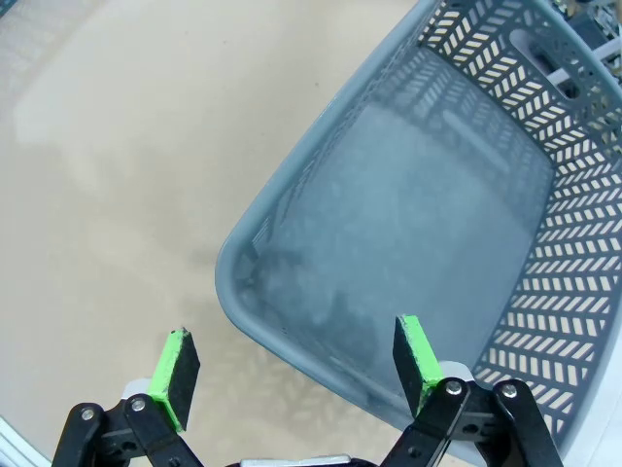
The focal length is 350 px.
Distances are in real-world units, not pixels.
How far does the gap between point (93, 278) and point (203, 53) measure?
20.1 centimetres

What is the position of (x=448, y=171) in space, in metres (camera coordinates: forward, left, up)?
(0.283, -0.117, 0.060)

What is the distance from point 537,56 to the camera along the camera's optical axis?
0.229m

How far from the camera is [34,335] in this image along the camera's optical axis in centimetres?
20.9

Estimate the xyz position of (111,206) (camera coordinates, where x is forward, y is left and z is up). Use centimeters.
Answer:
(23.3, 14.8, 2.6)

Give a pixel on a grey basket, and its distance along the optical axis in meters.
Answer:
(573, 293), 0.214 meters

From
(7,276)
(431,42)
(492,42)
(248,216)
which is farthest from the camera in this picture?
(431,42)

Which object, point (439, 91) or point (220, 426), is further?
point (439, 91)

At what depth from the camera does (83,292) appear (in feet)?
0.728

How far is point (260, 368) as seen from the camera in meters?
0.241

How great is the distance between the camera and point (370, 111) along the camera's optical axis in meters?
0.275

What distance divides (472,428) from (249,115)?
0.251 meters

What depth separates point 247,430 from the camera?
9.19 inches

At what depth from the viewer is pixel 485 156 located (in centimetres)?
29.3

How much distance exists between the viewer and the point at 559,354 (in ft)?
0.637

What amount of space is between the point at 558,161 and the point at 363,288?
0.847 feet

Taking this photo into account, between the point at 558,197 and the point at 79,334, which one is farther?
the point at 558,197

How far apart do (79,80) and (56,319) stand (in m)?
0.200
